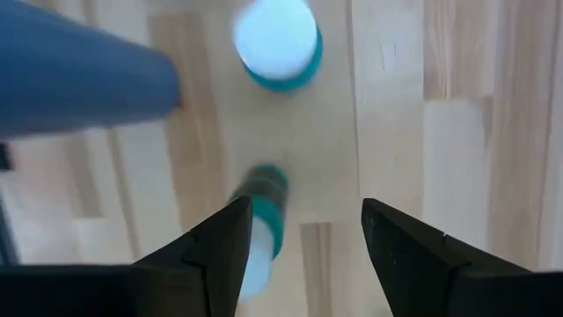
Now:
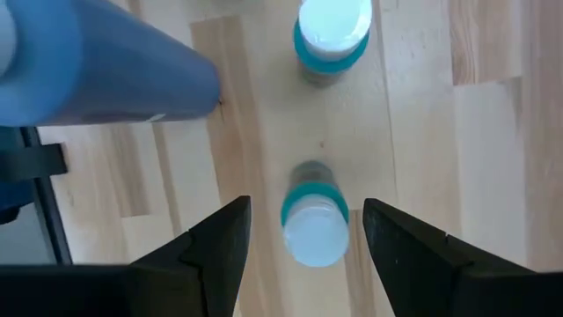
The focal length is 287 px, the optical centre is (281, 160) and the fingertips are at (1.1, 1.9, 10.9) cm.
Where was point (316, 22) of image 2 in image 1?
[255, 39]
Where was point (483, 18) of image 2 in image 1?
[459, 29]
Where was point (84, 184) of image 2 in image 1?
[32, 184]
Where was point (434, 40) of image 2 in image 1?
[407, 49]
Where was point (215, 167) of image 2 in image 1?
[172, 170]
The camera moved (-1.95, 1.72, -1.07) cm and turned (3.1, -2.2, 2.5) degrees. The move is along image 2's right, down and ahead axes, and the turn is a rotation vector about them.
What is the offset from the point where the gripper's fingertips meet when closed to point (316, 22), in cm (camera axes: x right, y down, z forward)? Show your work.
Match in image 1: (255, 39)
Lens distortion: small
With the camera's turn undone = (255, 39) rotated by (-3.1, 2.2, -2.5) degrees = (262, 58)
Parallax in x = 262 - 316 = -54 px
Pixels from centre = 262 - 281 = -19 px
Depth = (focal length · move right - pixels from centre · move ahead) / parallax = (287 · (-1.95) - (-19) · (-1.07)) / (-54) = (-559.65 - 20.33) / (-54) = -579.98 / (-54) = 10.7 cm
Right of the camera = (x - centre x) · depth / focal length = (316 - 281) · 10.7 / 287 = 1.3 cm
Down from the camera = (y - centre y) · depth / focal length = (22 - 160) · 10.7 / 287 = -5.1 cm
From the fingertips = (right, down, depth) - fingertips = (1.3, -5.1, 10.7) - (1.1, 1.9, 10.9) = (0.2, -7.0, -0.2) cm
If I closed now, would that point be between the fingertips? no
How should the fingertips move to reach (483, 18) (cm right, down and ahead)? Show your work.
Match in image 1: (459, 29)
Lens distortion: small
With the camera's turn undone = (459, 29) rotated by (-3.1, 2.2, -2.5) degrees = (465, 37)
Parallax in y = 37 - 18 = 19 px
Pixels from centre = 37 - 160 = -123 px
Depth = (focal length · move down - pixels from centre · move ahead) / parallax = (287 · 1.72 - (-123) · (-1.07)) / 19 = (493.64 - 131.61) / 19 = 362.03 / 19 = 19.1 cm
Right of the camera ≈ 13.6 cm
Down from the camera ≈ -9.6 cm
From the fingertips = (right, down, depth) - fingertips = (13.6, -9.6, 19.1) - (1.1, 1.9, 10.9) = (12.5, -11.5, 8.2) cm
If I closed now, would that point be between the fingertips? no
